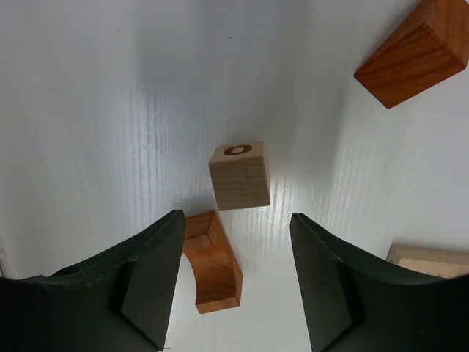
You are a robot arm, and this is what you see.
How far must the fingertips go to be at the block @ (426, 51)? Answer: Approximately 12.1 centimetres.
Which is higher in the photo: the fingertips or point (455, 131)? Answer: Point (455, 131).
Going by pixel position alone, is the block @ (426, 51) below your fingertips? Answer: No.
